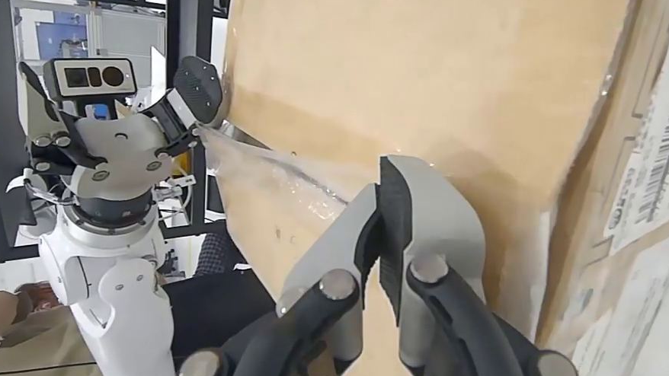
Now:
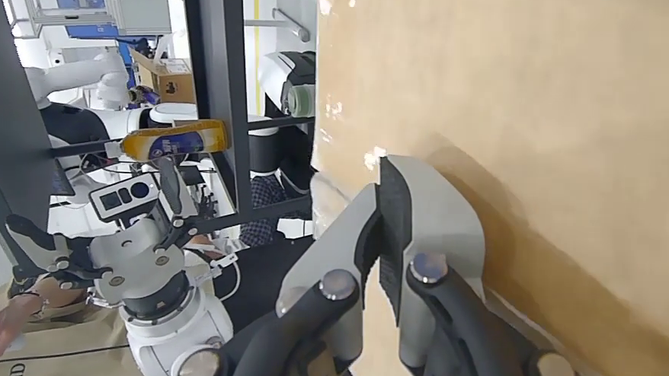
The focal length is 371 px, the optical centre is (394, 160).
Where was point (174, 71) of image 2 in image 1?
hidden
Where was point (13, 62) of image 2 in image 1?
[12, 87]
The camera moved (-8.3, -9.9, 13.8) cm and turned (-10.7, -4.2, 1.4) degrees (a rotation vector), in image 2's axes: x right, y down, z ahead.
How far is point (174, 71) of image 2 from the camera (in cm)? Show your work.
In image 1: hidden, so can't triangulate
Estimated depth ≈ 133.0 cm
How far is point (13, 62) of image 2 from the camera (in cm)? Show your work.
In image 1: (12, 87)
Lens distortion: too large to triangulate
Estimated depth ≈ 59.6 cm
